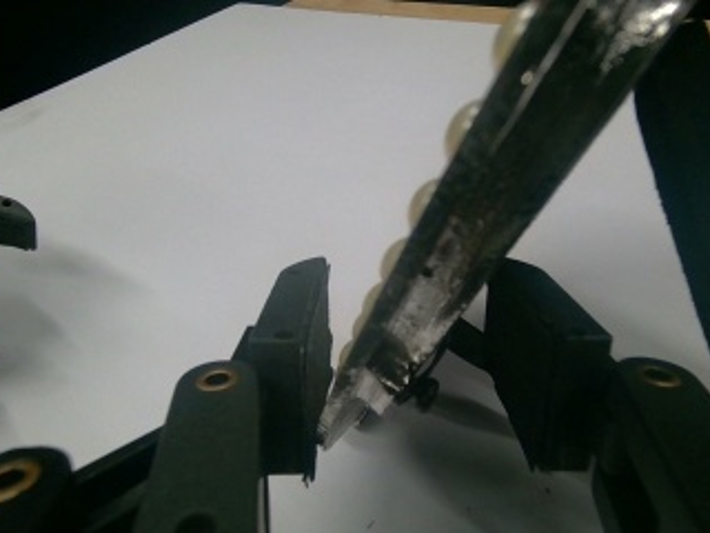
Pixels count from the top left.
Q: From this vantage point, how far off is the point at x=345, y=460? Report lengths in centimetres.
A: 14.7
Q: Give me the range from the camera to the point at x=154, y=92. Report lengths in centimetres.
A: 38.9
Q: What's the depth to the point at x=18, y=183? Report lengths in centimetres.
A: 30.9
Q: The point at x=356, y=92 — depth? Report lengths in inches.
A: 13.2
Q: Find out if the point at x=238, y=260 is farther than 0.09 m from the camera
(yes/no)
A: Yes.
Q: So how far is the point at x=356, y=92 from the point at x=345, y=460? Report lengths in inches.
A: 10.2
